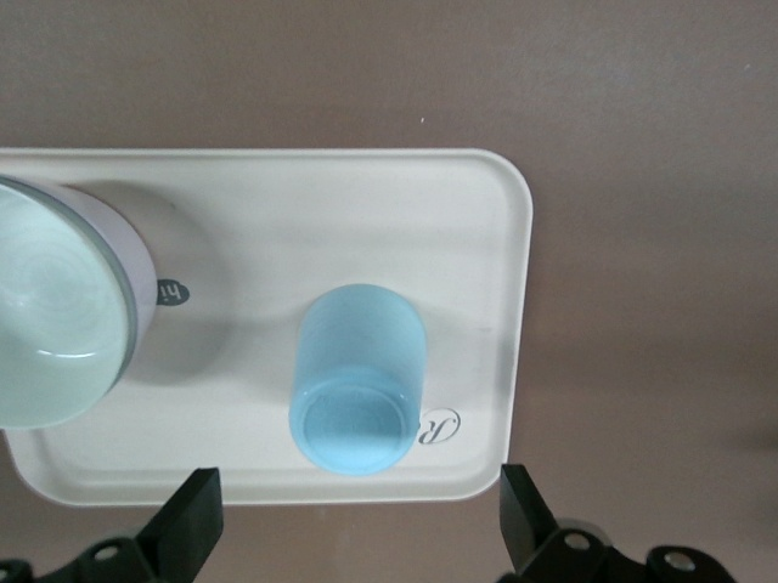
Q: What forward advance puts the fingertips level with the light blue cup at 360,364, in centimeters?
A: 3.9 cm
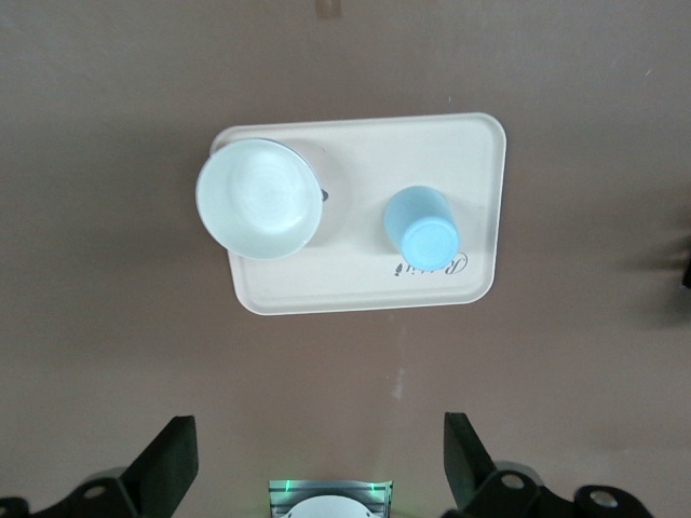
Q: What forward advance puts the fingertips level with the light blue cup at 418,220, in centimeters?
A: 23.5 cm
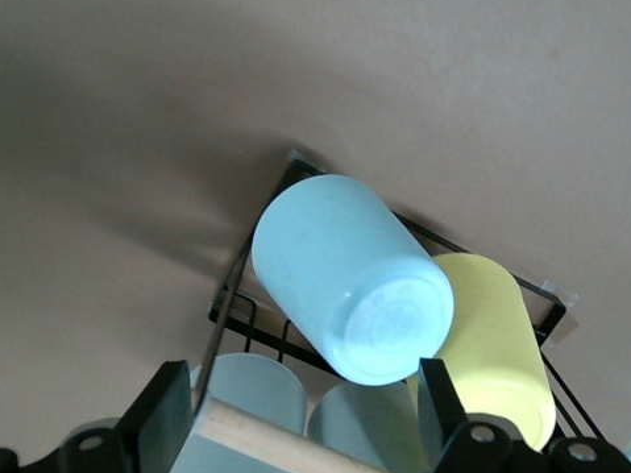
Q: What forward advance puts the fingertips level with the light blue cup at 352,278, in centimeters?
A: 3.6 cm
